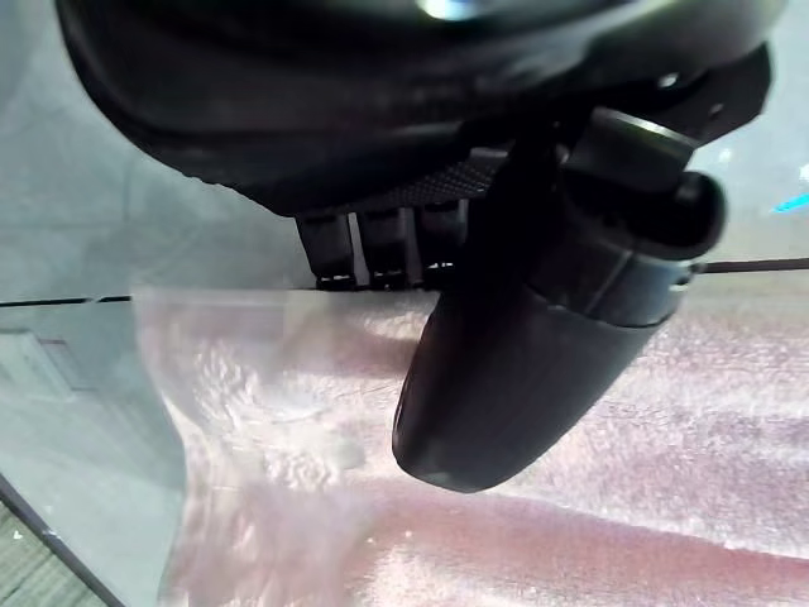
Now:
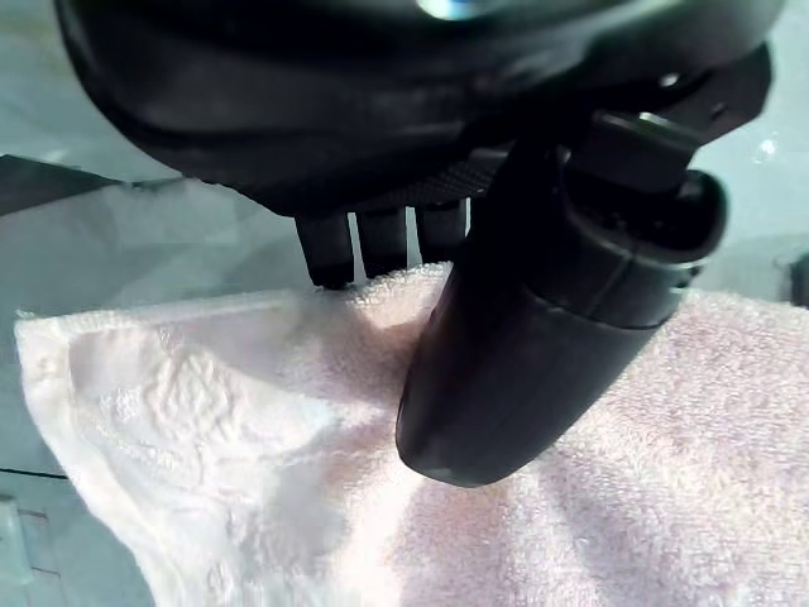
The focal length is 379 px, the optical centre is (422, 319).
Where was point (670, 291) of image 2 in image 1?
on the gripper
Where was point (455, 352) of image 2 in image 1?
on the gripper
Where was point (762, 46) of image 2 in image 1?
on the gripper
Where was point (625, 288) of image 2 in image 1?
on the gripper
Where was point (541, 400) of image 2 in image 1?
on the gripper
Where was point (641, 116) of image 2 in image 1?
on the gripper
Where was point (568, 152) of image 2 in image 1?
on the gripper
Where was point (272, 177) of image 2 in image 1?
on the gripper
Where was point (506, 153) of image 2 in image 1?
on the gripper
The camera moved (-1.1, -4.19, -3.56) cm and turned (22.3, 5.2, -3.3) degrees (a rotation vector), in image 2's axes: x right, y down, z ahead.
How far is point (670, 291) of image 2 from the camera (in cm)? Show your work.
Same point in image 1: it moves with the camera, so can't triangulate
Estimated depth ≈ 5.0 cm
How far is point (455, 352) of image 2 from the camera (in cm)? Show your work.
Same point in image 1: it moves with the camera, so can't triangulate
Estimated depth ≈ 6.8 cm
